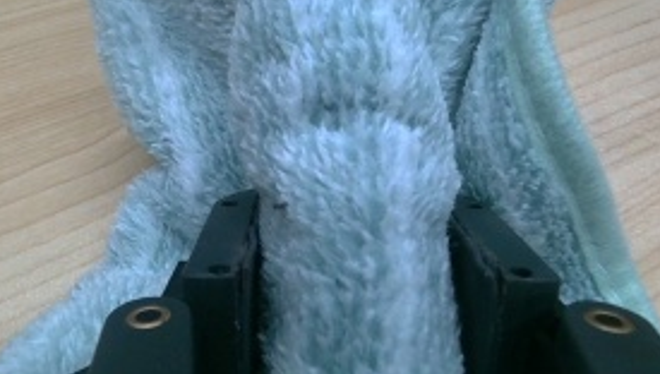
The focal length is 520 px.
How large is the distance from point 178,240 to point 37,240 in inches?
1.85

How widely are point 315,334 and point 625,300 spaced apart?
0.06 m

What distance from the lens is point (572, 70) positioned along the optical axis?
0.514ft

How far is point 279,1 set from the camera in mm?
82

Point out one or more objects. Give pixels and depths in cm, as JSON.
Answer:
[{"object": "fluffy towel", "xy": [351, 70], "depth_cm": 7.9}]

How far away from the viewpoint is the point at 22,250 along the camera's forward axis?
0.12 metres

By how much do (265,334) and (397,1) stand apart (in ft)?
0.18

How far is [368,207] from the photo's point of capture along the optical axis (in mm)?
75

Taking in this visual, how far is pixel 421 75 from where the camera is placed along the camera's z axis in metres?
0.08

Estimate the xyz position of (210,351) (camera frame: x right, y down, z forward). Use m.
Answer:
(-0.016, 0.022, 0.068)

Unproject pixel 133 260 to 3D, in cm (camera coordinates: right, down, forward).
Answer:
(-4.0, 1.5, 10.2)

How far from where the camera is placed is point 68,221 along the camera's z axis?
129 millimetres

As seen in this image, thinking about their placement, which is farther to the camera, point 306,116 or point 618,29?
point 618,29

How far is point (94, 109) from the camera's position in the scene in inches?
6.01

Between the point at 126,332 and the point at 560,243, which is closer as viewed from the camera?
the point at 126,332

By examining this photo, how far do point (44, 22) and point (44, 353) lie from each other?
137 millimetres

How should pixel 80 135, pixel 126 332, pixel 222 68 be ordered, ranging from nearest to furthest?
pixel 126 332 < pixel 222 68 < pixel 80 135

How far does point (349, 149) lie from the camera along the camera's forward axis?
0.254 feet
